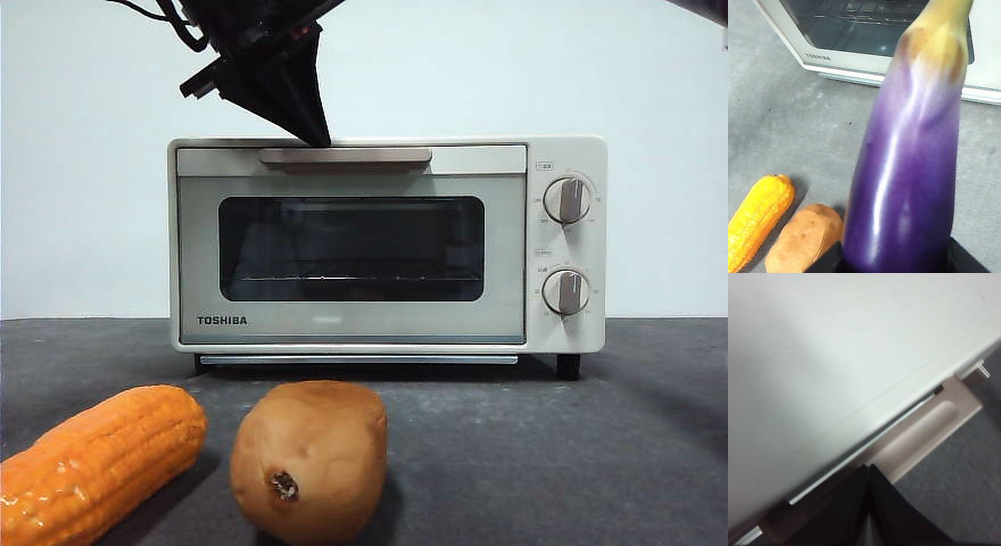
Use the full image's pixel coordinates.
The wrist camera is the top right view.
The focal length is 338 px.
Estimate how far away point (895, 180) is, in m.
0.095
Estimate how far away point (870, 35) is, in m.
0.381
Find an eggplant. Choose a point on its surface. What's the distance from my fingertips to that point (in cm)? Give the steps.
Where the fingertips would meet: pixel (895, 251), depth ≈ 12.3 cm
Eggplant: pixel (905, 195), depth ≈ 9.4 cm
Ahead = object depth - fingertip depth = 9.4 - 12.3 = -2.9 cm
Right of the fingertips ≈ 0.3 cm
Down from the fingertips ≈ -2.3 cm
Total distance = sqrt(ahead^2 + right^2 + down^2) = sqrt((-2.9)^2 + 0.3^2 + (-2.3)^2) = 3.7 cm
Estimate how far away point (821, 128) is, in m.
0.468
